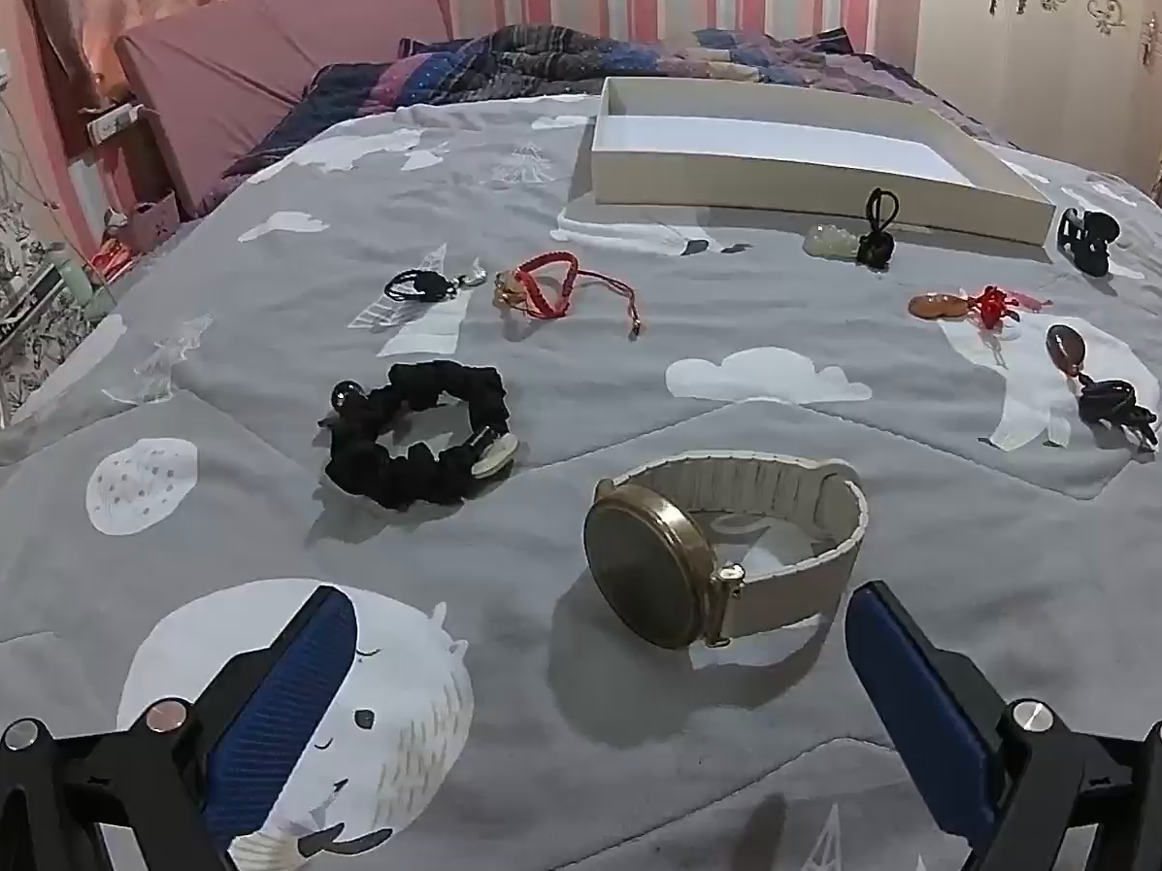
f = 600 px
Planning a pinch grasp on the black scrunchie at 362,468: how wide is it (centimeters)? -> 6.1 cm
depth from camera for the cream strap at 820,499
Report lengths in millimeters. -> 169 mm
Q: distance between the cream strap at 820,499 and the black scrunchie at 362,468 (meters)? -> 0.141 m
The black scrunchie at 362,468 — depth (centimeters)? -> 17.9 cm
